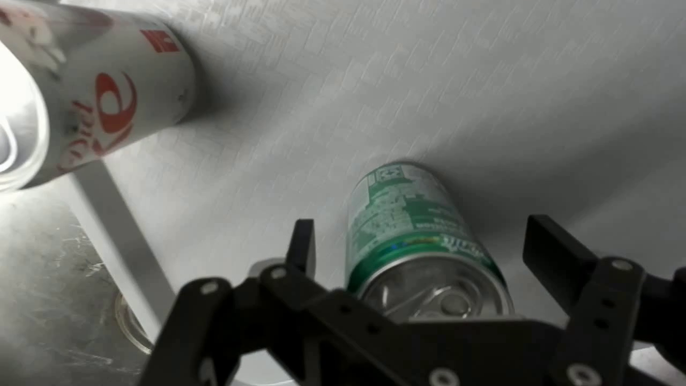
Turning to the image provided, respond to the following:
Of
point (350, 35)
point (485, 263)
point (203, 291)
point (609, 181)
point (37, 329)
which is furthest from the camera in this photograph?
point (37, 329)

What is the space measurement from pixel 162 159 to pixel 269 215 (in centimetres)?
6.8

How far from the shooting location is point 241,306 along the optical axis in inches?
4.30

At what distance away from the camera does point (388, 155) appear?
0.711 feet

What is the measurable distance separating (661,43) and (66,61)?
252 mm

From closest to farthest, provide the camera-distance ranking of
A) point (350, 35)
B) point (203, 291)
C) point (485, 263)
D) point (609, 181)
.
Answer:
point (203, 291), point (485, 263), point (350, 35), point (609, 181)

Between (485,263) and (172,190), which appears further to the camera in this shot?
(172,190)

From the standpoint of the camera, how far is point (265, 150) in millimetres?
218

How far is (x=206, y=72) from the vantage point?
204mm

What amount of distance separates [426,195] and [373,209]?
24mm

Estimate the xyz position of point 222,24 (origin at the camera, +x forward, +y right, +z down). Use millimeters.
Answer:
(195, -62, -82)

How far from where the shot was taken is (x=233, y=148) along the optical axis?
0.218 meters

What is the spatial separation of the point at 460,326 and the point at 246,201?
16.3 cm

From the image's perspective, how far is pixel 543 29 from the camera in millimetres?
192

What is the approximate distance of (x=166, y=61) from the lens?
0.170 m

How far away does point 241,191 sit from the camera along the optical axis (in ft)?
0.745

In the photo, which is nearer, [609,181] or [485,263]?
[485,263]

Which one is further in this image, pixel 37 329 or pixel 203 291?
pixel 37 329

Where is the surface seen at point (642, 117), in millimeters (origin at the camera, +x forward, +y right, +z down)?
(205, 155, -38)

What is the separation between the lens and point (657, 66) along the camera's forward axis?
196mm

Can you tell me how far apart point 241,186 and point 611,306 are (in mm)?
184

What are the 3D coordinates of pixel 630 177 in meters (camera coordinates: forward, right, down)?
(0.217, 0.157, -0.006)
